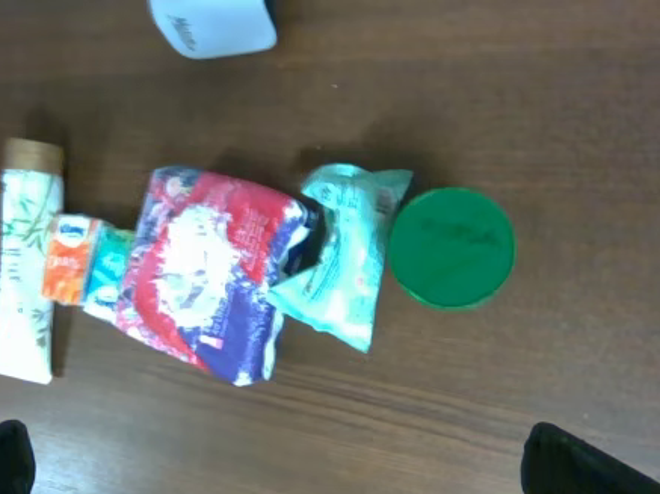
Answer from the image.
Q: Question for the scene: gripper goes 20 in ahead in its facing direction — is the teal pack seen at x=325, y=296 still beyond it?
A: No
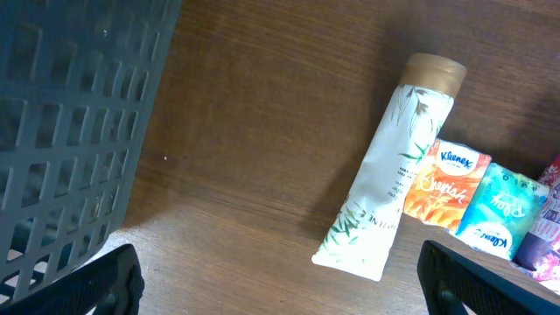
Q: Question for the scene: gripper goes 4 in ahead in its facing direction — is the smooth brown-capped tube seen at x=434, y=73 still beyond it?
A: Yes
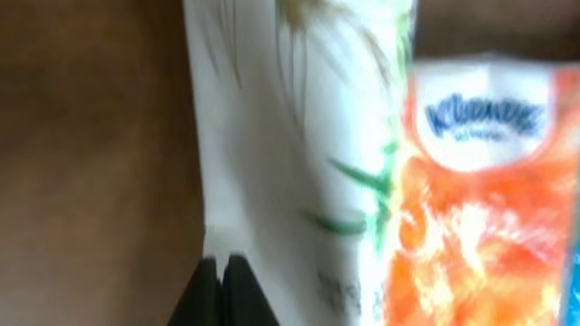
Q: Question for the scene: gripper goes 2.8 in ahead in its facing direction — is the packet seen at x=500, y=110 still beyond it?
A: No
